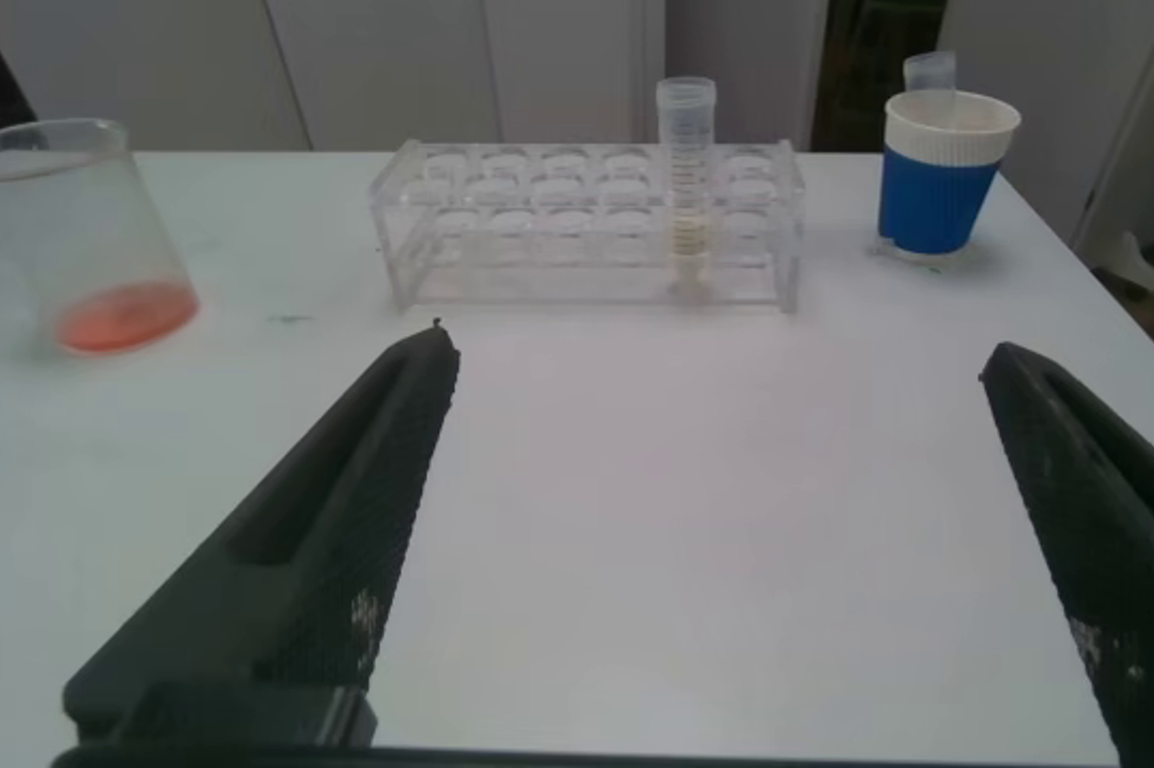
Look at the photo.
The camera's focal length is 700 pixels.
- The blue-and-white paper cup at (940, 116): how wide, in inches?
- 2.5 in
